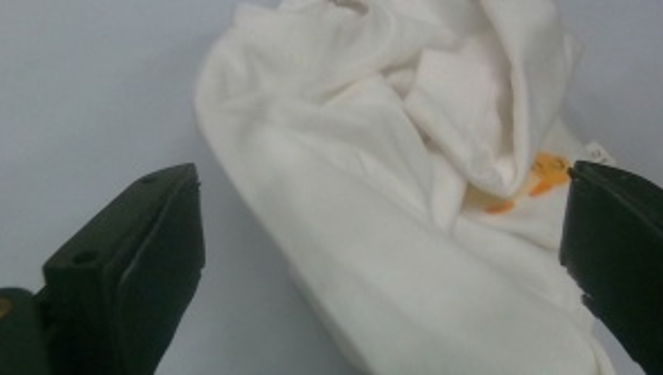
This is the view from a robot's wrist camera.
**What's the distance from my viewpoint to point x=327, y=353? (in centimeters) A rough figure will do. Digits only.**
19

**Report the depth difference of point x=639, y=34 with respect to point x=108, y=99. (in centimeters) A rough figure will do. Digits only.**
18

**Which is the closer of the two, point x=126, y=244 or point x=110, y=110?**
point x=126, y=244

**which of point x=648, y=329 and point x=244, y=306 does the camera see from farther away**
point x=244, y=306

